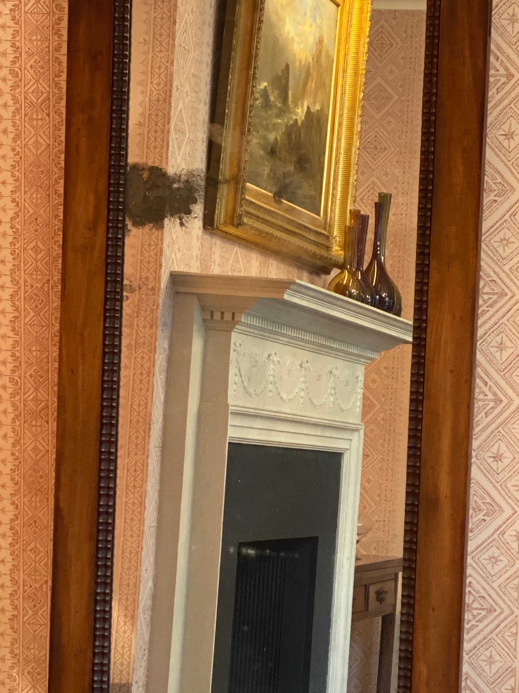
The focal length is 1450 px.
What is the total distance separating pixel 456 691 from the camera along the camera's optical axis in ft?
7.37

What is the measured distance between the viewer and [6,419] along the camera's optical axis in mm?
2566

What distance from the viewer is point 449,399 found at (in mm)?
2254

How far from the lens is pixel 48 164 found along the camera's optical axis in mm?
2545

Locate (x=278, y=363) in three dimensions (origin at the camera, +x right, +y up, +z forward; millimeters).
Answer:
(30, -28, 2302)

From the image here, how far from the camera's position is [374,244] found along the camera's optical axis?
2.29 m

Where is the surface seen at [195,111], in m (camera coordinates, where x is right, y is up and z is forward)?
(-0.10, 0.37, 2.33)

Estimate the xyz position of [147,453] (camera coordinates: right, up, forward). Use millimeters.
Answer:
(-182, -173, 2353)

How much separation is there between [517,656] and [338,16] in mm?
1070

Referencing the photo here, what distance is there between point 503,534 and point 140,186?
82 cm

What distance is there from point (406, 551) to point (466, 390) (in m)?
0.27

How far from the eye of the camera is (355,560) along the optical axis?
228cm

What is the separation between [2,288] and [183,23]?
22.4 inches

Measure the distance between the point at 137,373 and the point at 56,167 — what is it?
421mm

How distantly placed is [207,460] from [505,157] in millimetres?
691

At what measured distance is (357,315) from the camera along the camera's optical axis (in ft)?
7.48

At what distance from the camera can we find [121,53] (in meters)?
2.39

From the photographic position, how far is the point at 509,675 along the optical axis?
2358 millimetres
